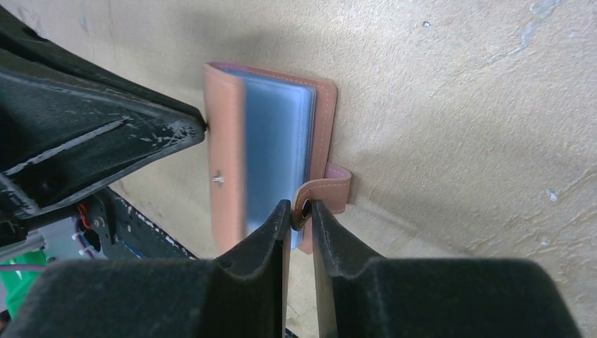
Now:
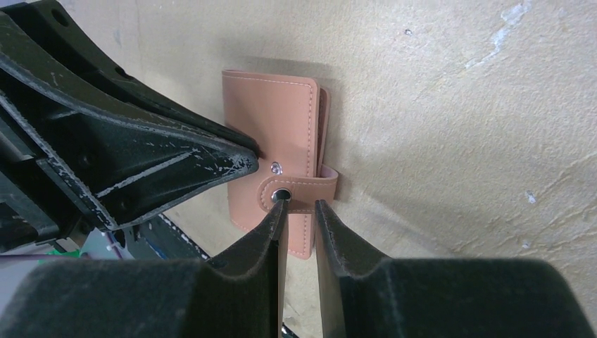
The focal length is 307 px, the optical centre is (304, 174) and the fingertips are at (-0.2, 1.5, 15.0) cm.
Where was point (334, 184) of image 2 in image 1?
[347, 185]
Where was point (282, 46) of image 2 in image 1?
[282, 36]
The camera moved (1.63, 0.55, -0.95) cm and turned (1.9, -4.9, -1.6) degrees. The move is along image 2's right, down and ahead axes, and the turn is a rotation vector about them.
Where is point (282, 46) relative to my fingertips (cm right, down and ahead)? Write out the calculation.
In image 1: (282, 36)
Lens distortion: small
Without the rotation = (282, 36) rotated by (-1.9, 4.9, 1.6) degrees = (312, 48)
Disparity in x = 312 - 282 = 30 px
Pixels from centre = 312 - 304 = 8 px
Depth = (focal length × move right - pixels from centre × move ahead) / disparity = (307 × 1.63 - 8 × (-0.95)) / 30 = (500.41 - (-7.6)) / 30 = 508.01 / 30 = 16.9 cm
Right of the camera = (x - centre x) × depth / focal length = (282 - 304) × 16.9 / 307 = -1.2 cm
Down from the camera = (y - centre y) × depth / focal length = (46 - 174) × 16.9 / 307 = -7.0 cm
From the fingertips = (right, down, depth) - fingertips = (-1.2, -7.0, 16.9) - (-0.2, 1.5, 15.0) = (-1.0, -8.5, 1.9) cm
Between the fingers? no
